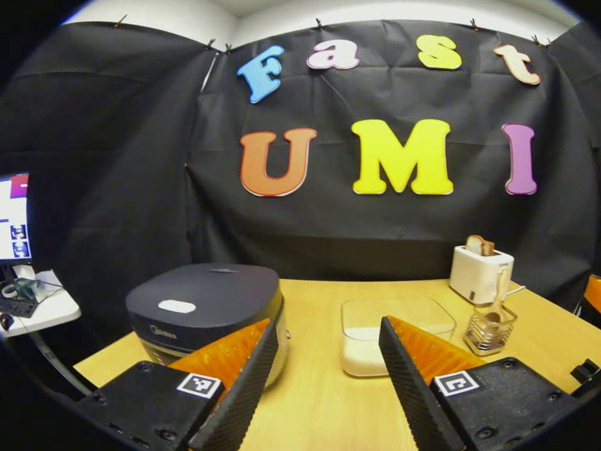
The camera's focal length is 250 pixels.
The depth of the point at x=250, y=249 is 0.91 metres.
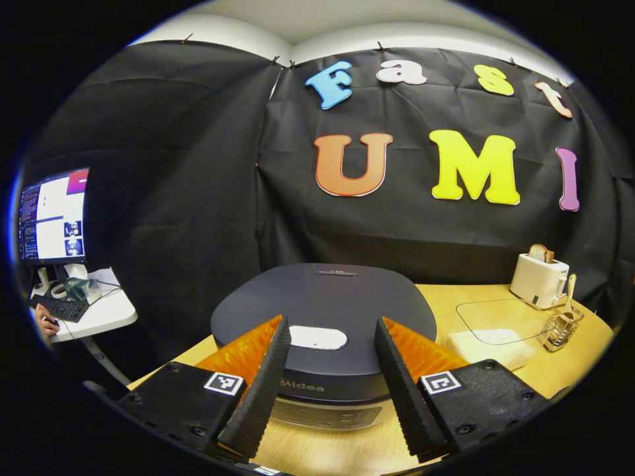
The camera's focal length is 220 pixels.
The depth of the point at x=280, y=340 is 0.11 metres.
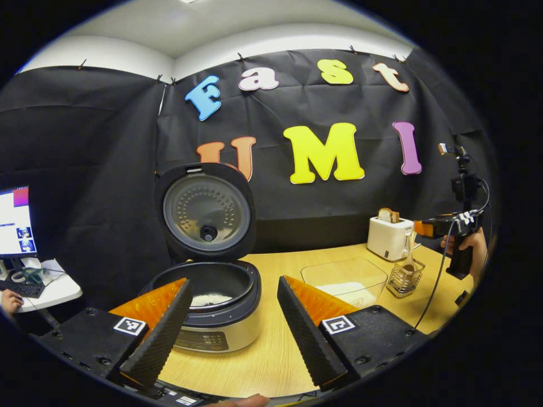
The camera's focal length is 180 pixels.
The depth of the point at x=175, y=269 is 0.31 metres.
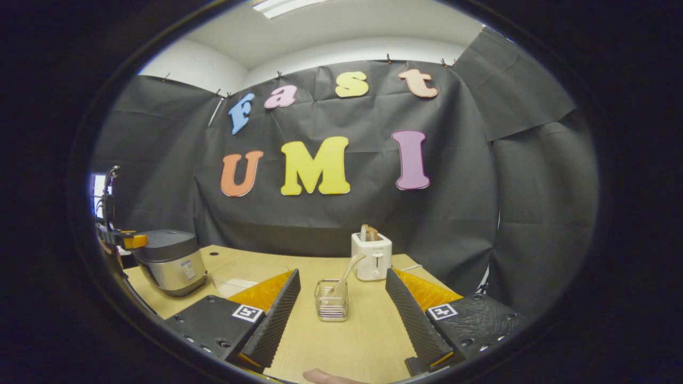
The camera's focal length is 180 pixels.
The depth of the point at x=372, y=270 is 0.56 metres.
